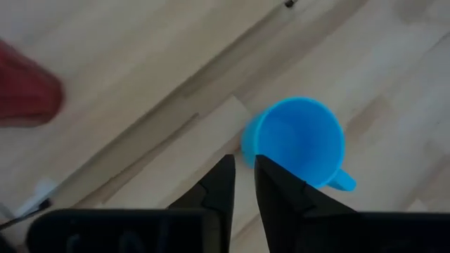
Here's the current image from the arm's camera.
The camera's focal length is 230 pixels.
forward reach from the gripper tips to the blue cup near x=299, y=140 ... 16 centimeters
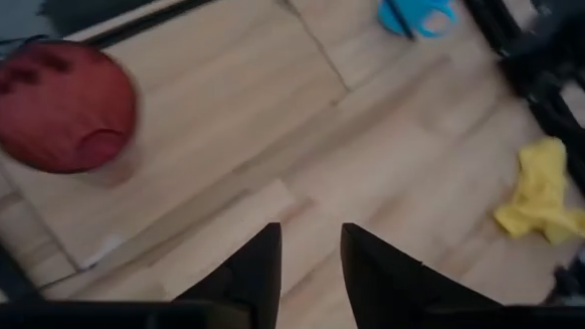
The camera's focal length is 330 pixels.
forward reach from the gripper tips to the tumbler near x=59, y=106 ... 12 centimeters
